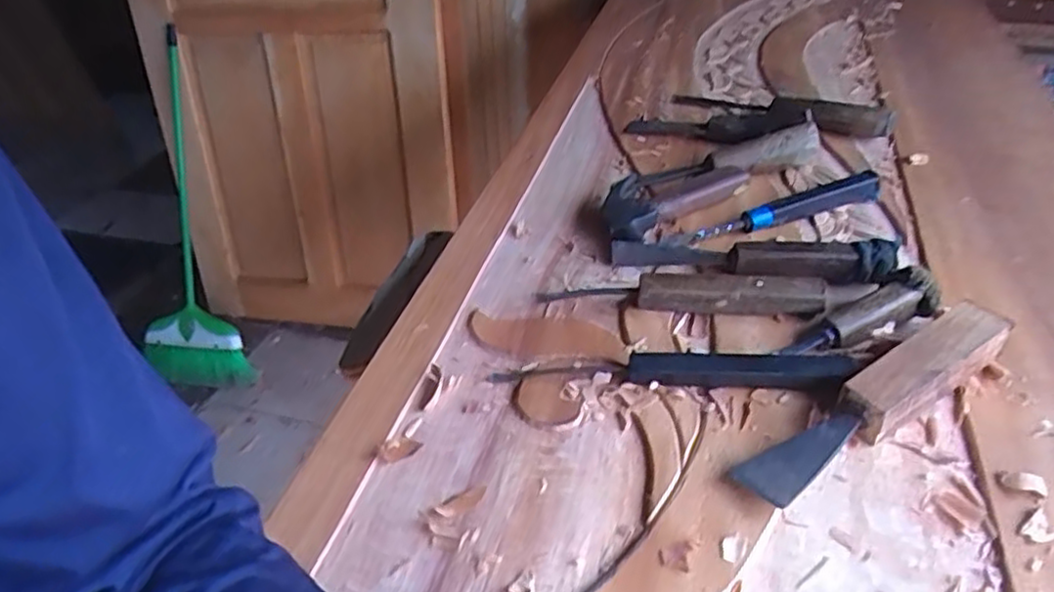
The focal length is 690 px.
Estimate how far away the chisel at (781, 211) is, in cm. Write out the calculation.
Opposite edges: (685, 242), (879, 182)
Real size: about 18.6 cm
Apparent size = sqrt((879 - 685)^2 + (242 - 182)^2) = 203 px
Distance from the camera = focal length * real size / apparent size = 690 * 18.6 / 203 = 63.2 cm
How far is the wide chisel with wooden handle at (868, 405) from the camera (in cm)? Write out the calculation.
Opposite edges: (751, 492), (998, 314)
Real size: about 19.3 cm
Apparent size = sqrt((998 - 751)^2 + (492 - 314)^2) = 304 px
Distance from the camera = focal length * real size / apparent size = 690 * 19.3 / 304 = 43.8 cm
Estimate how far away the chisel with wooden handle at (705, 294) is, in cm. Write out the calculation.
Opposite edges: (538, 294), (828, 305)
Real size: about 22.9 cm
Apparent size = sqrt((828 - 538)^2 + (305 - 294)^2) = 290 px
Distance from the camera = focal length * real size / apparent size = 690 * 22.9 / 290 = 54.5 cm
